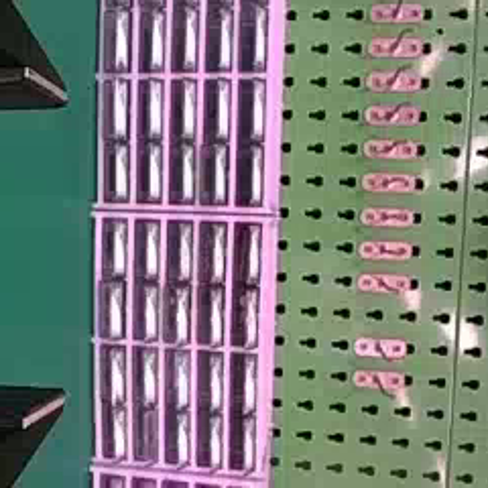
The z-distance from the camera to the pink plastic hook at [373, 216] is 0.666 meters.
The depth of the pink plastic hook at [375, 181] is 0.663 meters.
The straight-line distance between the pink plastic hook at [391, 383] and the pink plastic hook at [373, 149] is 0.359 meters.
